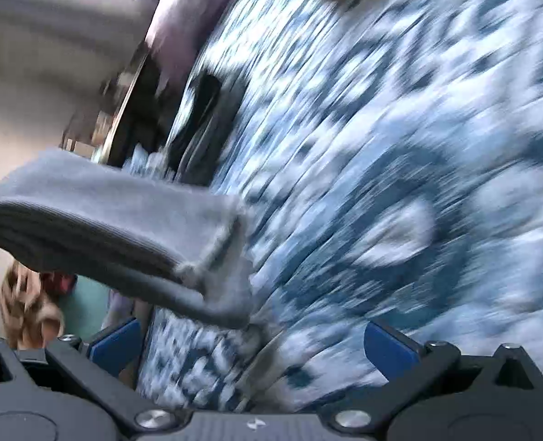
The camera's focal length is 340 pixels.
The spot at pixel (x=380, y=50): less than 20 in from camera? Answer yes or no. Yes.
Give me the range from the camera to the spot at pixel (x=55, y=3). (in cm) About 133.5 cm.
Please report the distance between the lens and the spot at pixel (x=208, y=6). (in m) Close to 1.092 m.
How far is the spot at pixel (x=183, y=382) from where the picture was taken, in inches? Depth: 17.6 in.
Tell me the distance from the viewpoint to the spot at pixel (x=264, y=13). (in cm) Around 70.6 cm.
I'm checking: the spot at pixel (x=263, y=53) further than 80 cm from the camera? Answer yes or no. No.
